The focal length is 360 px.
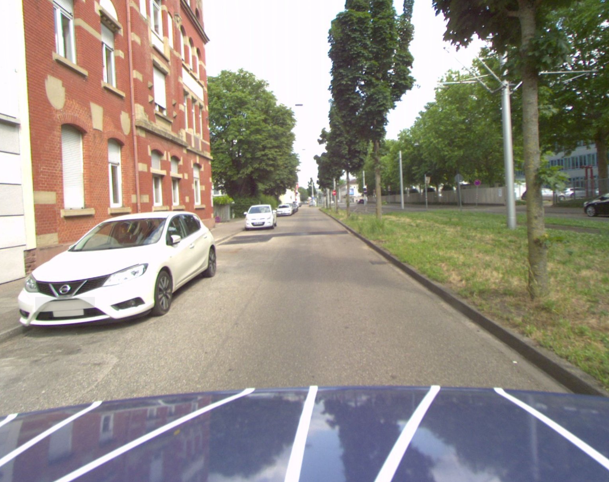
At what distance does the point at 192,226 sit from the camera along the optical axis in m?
7.54

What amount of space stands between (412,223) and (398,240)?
6.89 meters

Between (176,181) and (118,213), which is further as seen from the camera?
(176,181)

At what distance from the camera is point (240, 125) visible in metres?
40.1

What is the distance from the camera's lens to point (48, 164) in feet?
29.8

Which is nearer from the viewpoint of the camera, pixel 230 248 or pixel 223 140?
pixel 230 248

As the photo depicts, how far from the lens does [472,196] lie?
42.4 meters

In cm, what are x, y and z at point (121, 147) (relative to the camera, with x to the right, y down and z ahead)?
(-651, -333, 1272)

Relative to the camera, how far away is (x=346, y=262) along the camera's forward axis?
9.74 m

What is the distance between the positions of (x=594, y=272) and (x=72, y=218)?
1218 cm

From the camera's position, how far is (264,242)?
15.4 m

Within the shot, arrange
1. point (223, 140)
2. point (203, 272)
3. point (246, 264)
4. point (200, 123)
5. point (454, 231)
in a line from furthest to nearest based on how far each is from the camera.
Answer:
point (223, 140) → point (200, 123) → point (454, 231) → point (246, 264) → point (203, 272)

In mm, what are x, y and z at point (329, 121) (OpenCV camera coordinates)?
(1778, -8292, 24428)

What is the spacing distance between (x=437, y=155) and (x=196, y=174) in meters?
28.0

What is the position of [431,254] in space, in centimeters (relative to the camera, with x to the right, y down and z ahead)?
(341, 33, 960)

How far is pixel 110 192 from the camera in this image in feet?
40.7

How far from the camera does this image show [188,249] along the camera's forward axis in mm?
6746

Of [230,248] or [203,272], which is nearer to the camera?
[203,272]

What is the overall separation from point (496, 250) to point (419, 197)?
2220 inches

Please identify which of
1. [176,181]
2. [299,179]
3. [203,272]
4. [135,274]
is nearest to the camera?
[135,274]

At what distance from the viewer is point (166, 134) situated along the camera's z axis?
52.8ft

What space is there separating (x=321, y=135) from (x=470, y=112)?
17526 millimetres

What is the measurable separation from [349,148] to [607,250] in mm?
18432
